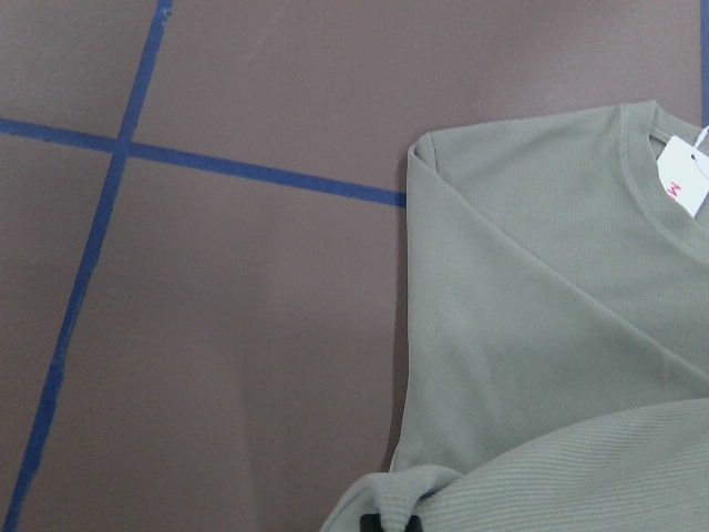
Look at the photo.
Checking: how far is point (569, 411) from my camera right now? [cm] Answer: Close to 30.6 centimetres.
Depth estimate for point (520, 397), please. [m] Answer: 0.306 metres or so.
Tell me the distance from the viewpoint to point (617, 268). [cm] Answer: That's 33.1 centimetres.
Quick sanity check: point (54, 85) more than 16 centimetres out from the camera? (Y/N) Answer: Y
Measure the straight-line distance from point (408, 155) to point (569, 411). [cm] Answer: Roughly 18.8 centimetres.
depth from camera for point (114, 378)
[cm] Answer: I'd say 29.6 centimetres.
